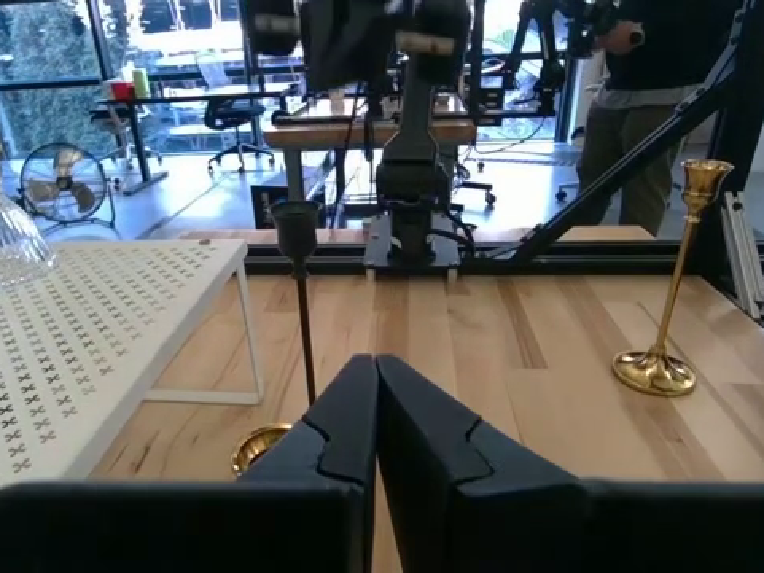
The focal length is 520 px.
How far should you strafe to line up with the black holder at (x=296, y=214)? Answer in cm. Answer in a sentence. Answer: The sideways correction needed to align the end effector with the black holder at (x=296, y=214) is 3.6 centimeters left.
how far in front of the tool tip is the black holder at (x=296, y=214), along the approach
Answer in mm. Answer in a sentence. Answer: Only counting the approach direction, the black holder at (x=296, y=214) is forward of the fingertip plane by 293 millimeters.
